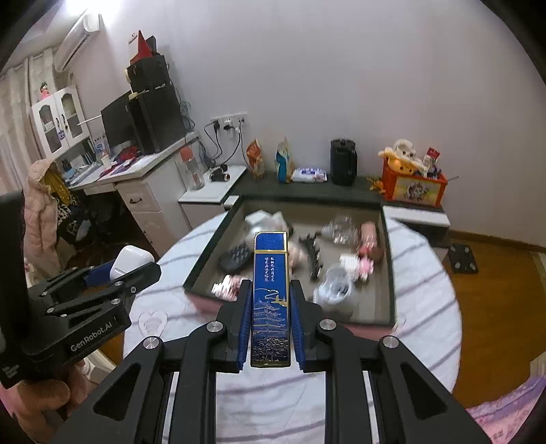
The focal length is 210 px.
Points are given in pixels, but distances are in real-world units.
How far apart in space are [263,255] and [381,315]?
0.711 feet

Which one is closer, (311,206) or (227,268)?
(227,268)

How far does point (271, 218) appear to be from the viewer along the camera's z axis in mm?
333

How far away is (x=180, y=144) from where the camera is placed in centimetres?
108.0

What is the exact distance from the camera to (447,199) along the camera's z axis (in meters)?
0.978

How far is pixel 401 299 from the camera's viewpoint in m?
0.259

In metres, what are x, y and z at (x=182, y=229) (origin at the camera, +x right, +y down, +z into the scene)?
(-0.531, -0.030, 1.213)

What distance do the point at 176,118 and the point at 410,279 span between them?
1.336m

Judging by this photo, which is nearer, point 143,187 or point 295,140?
point 143,187

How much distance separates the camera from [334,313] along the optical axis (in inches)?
9.24

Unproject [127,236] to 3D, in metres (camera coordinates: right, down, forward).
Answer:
(-1.337, 0.018, 1.674)

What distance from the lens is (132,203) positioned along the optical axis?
3.373 ft

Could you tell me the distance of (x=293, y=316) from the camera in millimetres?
92

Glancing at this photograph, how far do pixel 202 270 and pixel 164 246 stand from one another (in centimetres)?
110.5

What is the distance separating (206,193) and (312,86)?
2.670ft

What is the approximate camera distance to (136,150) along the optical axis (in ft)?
3.687

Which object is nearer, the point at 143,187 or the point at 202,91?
the point at 143,187
